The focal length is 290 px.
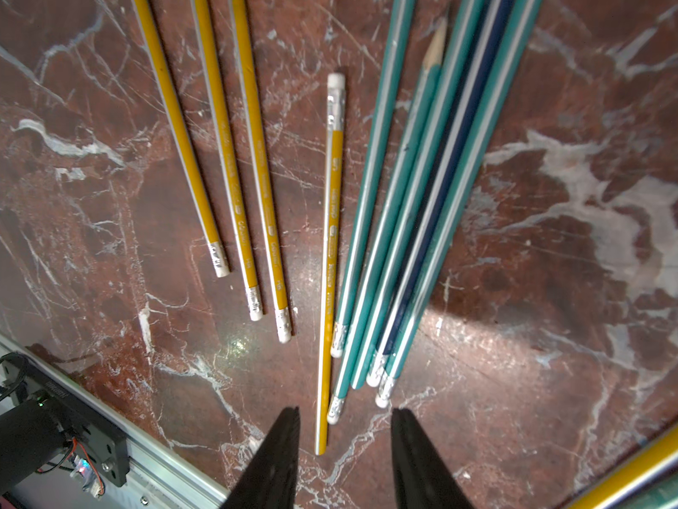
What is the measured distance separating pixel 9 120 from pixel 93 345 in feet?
0.588

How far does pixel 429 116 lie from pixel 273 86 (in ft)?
0.236

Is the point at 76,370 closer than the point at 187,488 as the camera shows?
No

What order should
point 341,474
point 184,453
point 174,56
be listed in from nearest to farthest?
1. point 174,56
2. point 341,474
3. point 184,453

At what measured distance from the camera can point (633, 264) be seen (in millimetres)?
95

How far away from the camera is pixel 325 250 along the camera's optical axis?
13.5 cm

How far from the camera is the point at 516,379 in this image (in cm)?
12.0

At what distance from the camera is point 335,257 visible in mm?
136

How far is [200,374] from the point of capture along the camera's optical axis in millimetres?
210

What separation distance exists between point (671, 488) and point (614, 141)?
0.399 ft

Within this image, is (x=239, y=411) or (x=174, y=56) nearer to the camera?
(x=174, y=56)

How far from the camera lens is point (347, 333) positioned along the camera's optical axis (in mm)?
144

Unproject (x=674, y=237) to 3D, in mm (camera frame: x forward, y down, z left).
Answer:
(89, -5, -107)

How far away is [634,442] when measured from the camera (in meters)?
0.108

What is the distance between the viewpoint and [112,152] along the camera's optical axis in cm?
18.5

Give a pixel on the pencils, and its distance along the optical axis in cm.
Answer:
[332,198], 12.6 cm

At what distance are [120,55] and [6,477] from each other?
14.27 inches

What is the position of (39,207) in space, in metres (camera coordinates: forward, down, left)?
(0.238, -0.036, 0.244)
